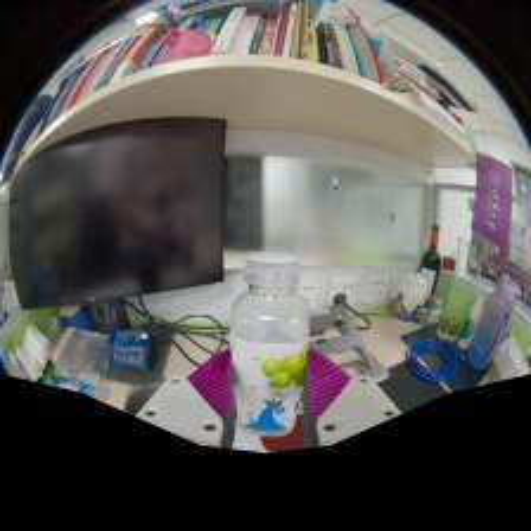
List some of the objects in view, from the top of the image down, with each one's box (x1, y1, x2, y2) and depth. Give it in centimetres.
1. dark wine bottle: [420, 225, 441, 294]; 47.3 cm
2. blue snack packet: [109, 327, 152, 370]; 32.2 cm

